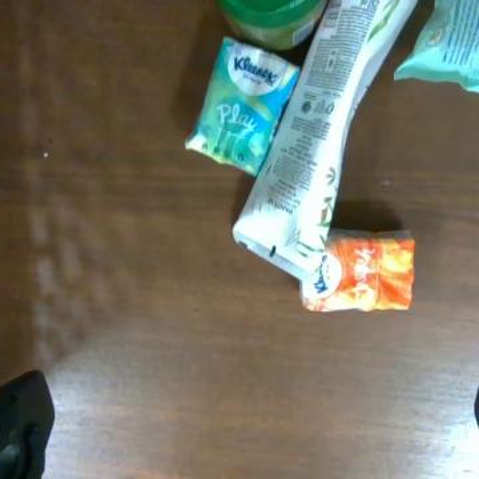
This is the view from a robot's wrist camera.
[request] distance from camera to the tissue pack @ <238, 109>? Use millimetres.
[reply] 268 mm
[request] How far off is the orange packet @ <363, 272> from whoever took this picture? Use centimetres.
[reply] 29.0 cm
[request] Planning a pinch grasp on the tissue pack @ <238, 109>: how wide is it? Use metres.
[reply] 0.048 m
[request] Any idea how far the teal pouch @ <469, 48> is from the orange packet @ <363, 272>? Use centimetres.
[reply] 14.7 cm
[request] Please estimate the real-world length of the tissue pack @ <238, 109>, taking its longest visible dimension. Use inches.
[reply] 2.9 in
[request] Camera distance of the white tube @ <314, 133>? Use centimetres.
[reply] 25.9 cm
